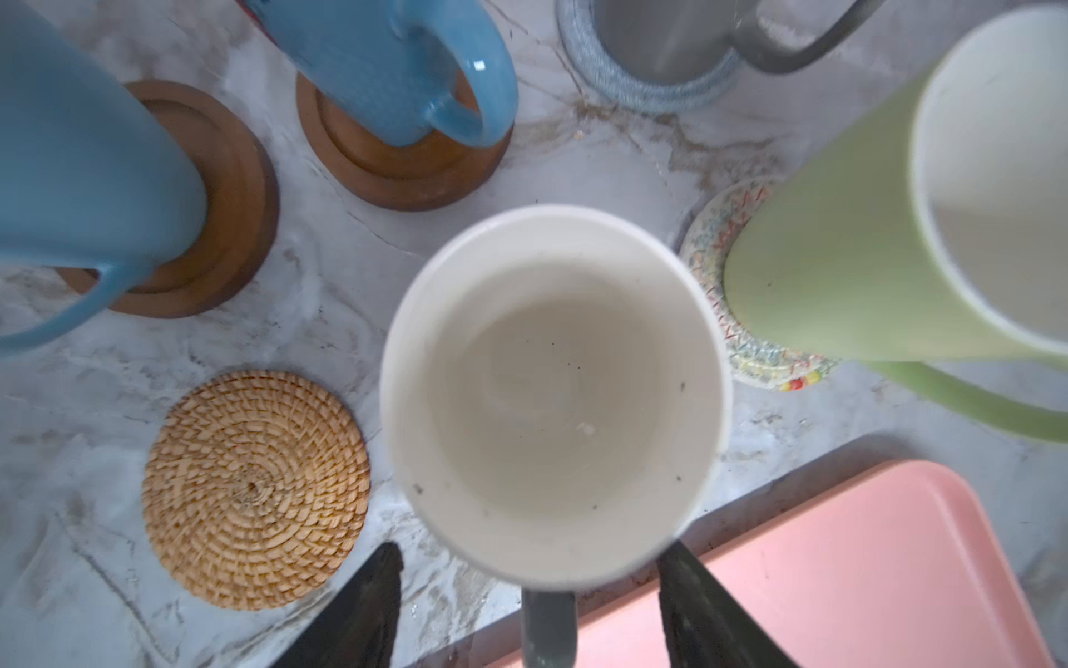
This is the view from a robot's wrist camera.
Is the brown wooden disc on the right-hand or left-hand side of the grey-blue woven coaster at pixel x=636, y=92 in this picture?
Left.

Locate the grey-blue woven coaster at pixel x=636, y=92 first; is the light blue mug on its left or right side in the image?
Left.

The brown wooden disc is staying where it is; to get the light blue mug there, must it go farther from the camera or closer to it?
Farther.

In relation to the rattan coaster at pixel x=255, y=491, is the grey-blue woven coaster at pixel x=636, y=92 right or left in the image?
Right.

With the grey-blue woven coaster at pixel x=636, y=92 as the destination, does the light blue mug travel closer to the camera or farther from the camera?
Farther.

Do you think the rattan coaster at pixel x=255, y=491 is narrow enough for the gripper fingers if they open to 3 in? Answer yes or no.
No.

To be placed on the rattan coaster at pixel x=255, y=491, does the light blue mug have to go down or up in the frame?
Down.

